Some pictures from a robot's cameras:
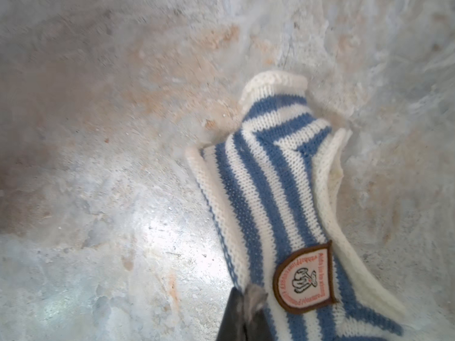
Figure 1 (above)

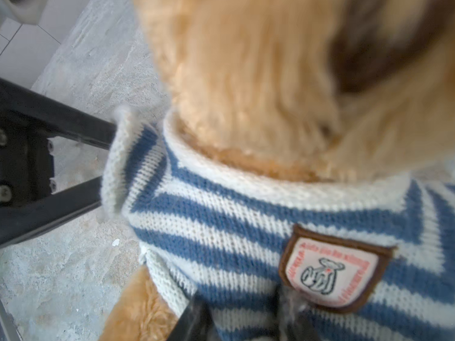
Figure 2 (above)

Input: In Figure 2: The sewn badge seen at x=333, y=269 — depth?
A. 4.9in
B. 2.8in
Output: B. 2.8in
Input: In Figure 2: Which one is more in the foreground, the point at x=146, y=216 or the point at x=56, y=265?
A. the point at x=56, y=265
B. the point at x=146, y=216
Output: B. the point at x=146, y=216
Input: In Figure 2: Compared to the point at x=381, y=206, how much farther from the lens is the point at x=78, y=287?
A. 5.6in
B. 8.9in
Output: A. 5.6in
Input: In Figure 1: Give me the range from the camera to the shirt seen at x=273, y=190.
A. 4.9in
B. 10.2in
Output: A. 4.9in
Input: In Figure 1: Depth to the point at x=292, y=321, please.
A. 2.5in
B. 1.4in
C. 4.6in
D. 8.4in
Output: C. 4.6in
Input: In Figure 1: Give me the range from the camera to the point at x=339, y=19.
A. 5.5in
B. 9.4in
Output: A. 5.5in
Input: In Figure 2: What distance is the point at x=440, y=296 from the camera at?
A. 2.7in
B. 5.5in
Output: A. 2.7in
